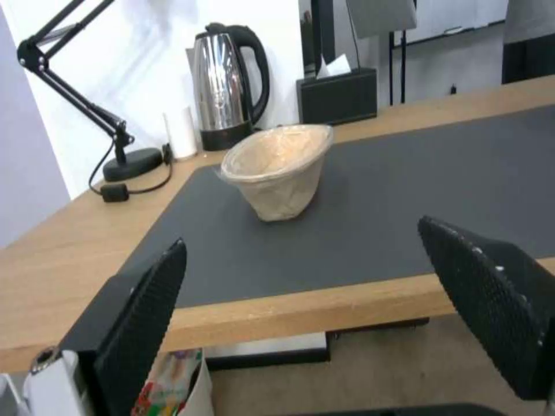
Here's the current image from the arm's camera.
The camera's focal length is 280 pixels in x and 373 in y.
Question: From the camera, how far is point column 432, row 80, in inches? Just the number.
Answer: 100.2

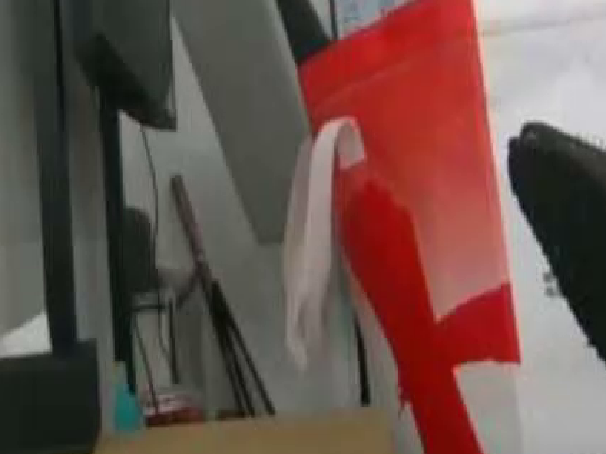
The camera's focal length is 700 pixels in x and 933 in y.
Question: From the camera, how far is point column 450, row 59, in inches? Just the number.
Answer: 13.2

